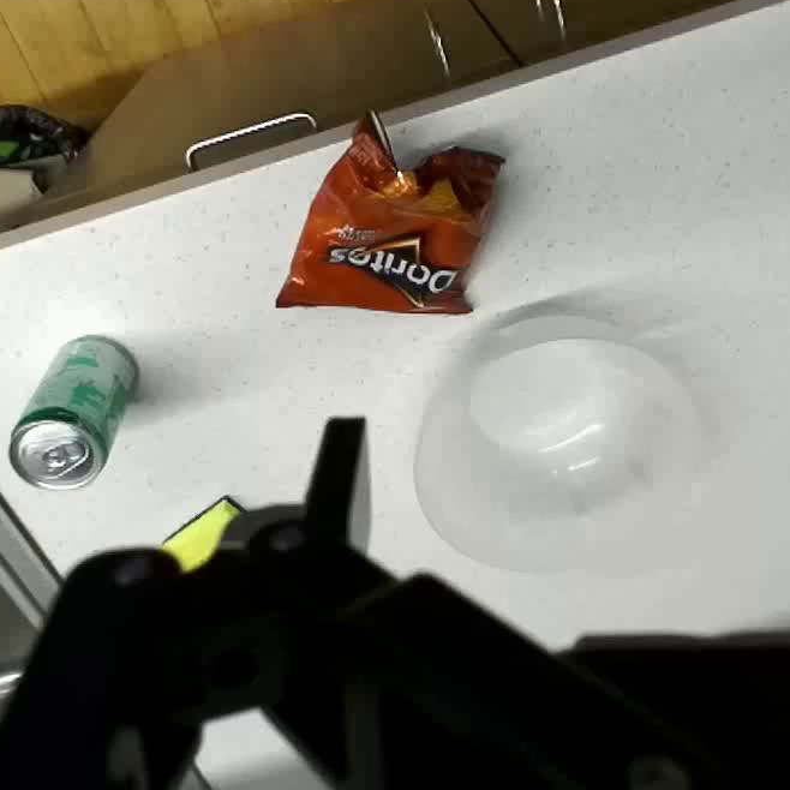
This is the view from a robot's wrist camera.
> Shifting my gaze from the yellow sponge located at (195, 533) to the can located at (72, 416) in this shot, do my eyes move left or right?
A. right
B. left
B
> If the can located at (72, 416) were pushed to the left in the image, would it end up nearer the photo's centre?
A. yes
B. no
B
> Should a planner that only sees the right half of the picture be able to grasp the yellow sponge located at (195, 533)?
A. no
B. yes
A
